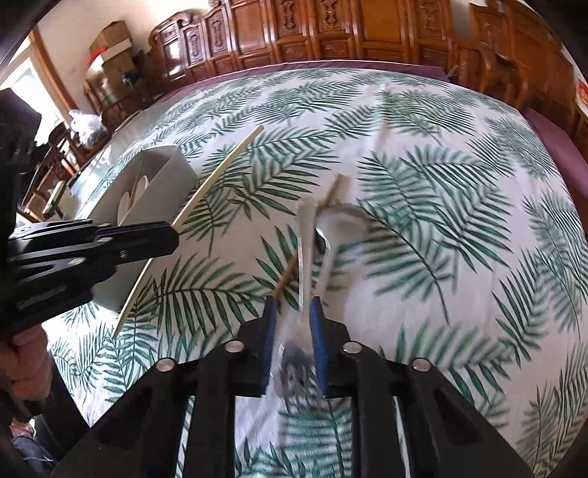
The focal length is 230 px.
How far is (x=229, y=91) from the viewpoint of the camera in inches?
17.95

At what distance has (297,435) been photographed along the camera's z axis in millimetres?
111

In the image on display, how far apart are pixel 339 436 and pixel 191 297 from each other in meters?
0.160

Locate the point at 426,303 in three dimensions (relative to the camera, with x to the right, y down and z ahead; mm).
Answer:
(95, 39, 138)

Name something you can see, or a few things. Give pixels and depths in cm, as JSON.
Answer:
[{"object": "fork", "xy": [304, 264], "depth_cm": 16.7}]

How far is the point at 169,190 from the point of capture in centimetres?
22.4

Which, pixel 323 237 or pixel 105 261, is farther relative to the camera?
pixel 323 237

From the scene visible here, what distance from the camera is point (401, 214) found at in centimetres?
17.9

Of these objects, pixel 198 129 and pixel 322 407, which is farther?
pixel 198 129

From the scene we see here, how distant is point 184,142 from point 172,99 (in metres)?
0.508

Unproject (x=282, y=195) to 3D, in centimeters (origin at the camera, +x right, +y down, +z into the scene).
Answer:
(-1.0, -5.1, 21.8)

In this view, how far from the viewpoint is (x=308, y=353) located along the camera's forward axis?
0.460 feet

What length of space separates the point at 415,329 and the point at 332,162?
18.0 cm

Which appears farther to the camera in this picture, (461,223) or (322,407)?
(461,223)

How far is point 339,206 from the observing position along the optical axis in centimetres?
19.5

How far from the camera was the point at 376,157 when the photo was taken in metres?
0.221

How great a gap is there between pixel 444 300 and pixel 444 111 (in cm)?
31.3

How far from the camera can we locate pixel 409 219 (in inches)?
6.88
